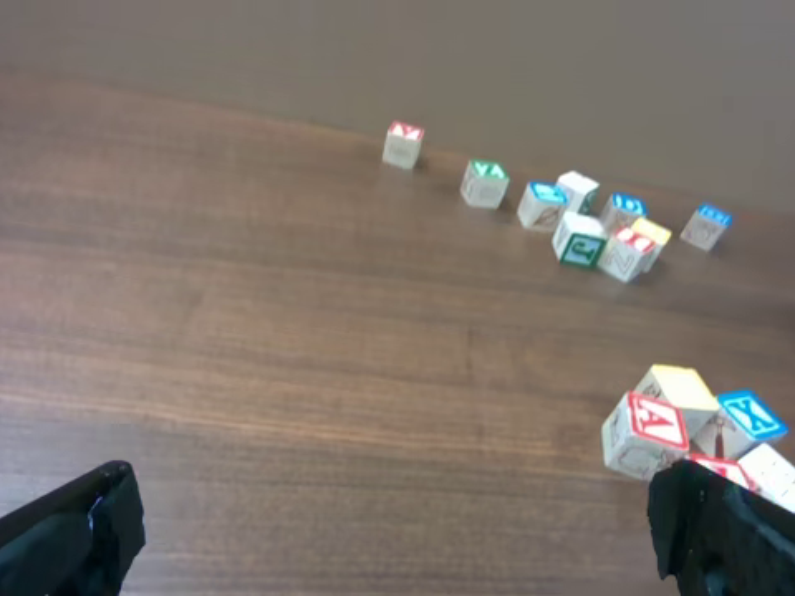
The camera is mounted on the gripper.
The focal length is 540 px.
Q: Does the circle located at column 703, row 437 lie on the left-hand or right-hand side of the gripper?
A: right
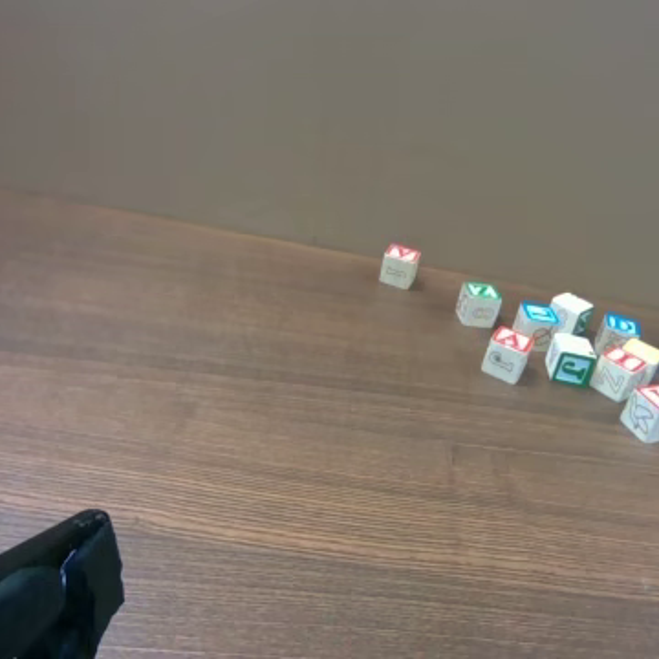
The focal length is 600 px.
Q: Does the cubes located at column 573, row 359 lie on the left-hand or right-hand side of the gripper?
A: right
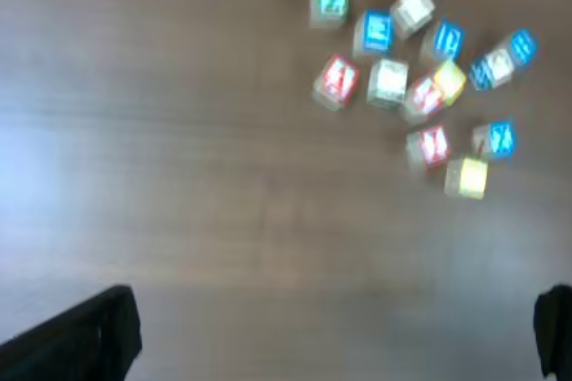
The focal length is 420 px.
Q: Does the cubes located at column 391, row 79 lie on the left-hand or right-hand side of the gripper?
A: right
